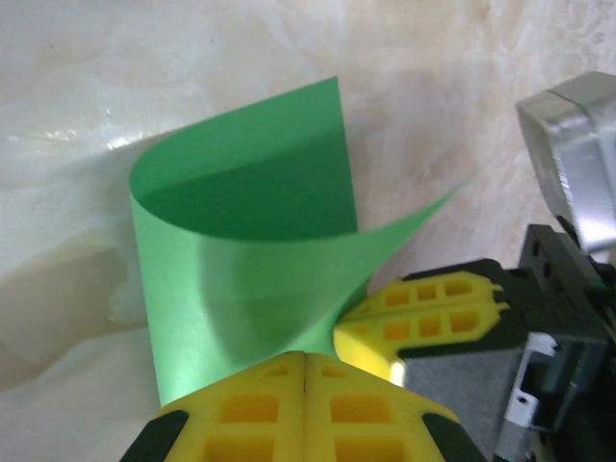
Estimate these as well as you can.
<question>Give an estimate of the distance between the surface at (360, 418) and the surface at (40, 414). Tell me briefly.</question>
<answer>0.073 m or so.</answer>
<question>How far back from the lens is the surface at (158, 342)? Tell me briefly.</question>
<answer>Looks like 0.098 m.</answer>
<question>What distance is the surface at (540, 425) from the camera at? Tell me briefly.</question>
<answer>Close to 0.122 m.</answer>
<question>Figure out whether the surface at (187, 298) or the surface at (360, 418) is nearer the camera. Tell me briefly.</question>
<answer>That would be the surface at (360, 418).</answer>
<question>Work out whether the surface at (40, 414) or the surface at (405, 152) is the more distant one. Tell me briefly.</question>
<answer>Probably the surface at (405, 152).</answer>
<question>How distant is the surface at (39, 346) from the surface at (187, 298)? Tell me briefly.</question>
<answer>roughly 0.033 m</answer>
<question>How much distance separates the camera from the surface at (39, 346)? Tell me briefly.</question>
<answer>0.083 m from the camera.</answer>
